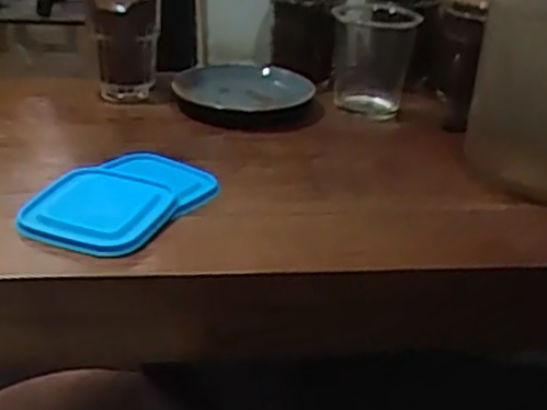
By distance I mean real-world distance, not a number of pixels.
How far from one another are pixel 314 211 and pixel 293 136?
0.476 feet

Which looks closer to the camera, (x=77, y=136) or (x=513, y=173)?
(x=513, y=173)

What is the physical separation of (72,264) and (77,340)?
0.225 feet

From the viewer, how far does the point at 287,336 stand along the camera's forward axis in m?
0.527

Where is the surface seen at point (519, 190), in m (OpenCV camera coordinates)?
(0.204, -0.012, 0.609)

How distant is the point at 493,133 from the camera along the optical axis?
61.0 centimetres

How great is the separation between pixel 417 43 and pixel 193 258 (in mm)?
401

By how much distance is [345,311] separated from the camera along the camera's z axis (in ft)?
1.699

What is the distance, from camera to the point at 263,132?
699 mm

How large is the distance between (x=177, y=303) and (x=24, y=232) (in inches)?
4.49

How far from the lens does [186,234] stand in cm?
51.4

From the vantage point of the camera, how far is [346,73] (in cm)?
83.3

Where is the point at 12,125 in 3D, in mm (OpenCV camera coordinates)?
(-236, -72, 653)

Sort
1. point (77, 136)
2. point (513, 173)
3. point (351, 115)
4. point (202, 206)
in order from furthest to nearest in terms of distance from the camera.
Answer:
point (351, 115) → point (77, 136) → point (513, 173) → point (202, 206)

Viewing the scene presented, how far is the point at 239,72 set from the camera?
0.814 meters

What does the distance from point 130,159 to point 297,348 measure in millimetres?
202

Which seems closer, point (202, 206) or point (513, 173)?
point (202, 206)

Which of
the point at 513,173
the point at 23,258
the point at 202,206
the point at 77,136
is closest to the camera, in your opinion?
the point at 23,258

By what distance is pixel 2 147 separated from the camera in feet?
2.003

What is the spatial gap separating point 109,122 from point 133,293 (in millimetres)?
275

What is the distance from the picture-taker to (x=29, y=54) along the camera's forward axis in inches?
34.14

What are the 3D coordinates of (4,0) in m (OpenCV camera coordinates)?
(-0.303, -0.231, 0.816)

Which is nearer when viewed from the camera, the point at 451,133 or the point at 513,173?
the point at 513,173
